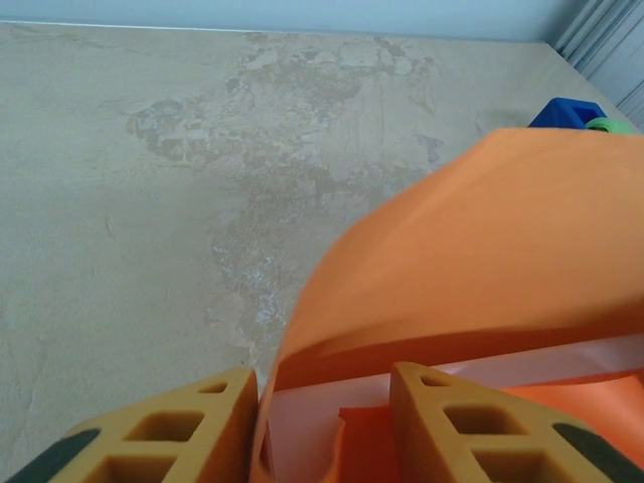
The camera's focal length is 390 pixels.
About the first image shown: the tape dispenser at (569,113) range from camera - 378 mm
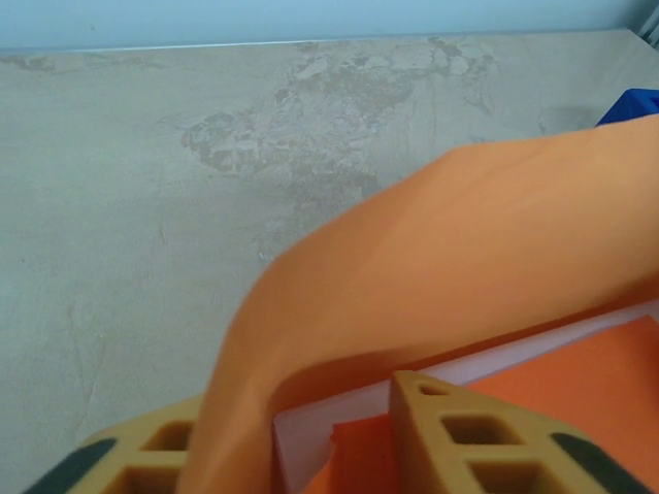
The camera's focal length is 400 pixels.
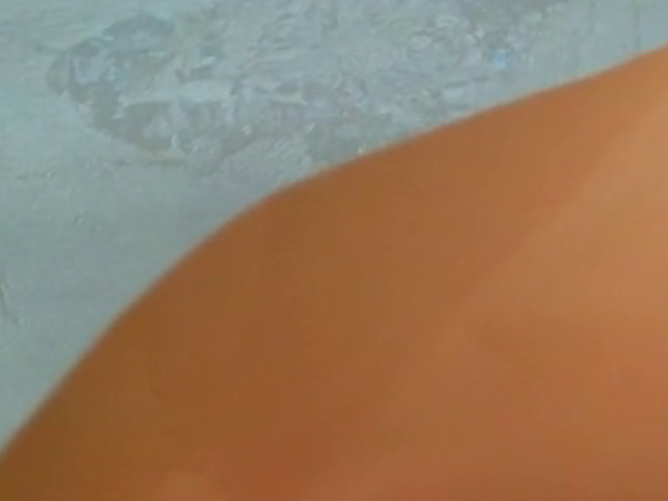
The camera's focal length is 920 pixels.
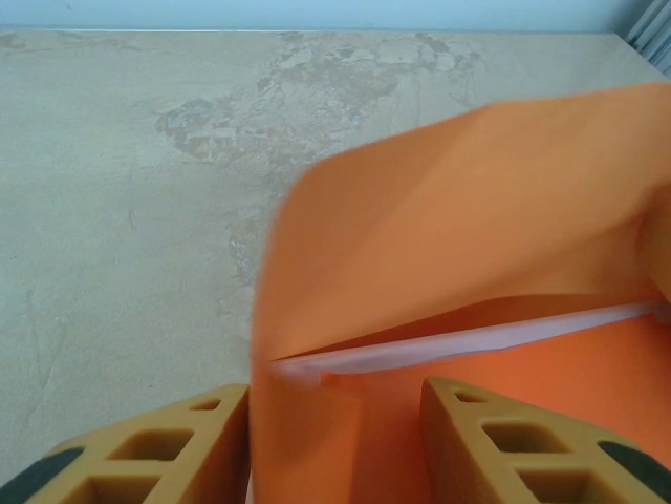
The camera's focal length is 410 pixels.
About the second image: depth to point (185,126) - 355 mm
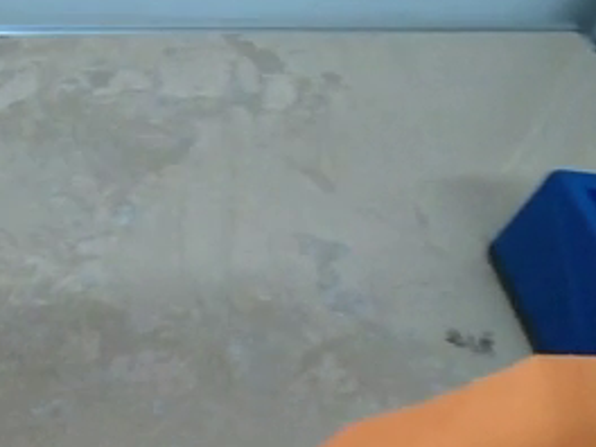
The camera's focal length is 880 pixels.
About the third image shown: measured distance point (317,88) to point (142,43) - 69 mm
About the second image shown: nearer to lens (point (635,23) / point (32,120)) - point (32,120)
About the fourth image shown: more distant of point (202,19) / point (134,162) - point (202,19)
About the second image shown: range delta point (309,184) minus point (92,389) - 110 mm
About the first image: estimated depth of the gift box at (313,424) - 89 mm
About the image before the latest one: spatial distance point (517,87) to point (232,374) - 448 mm
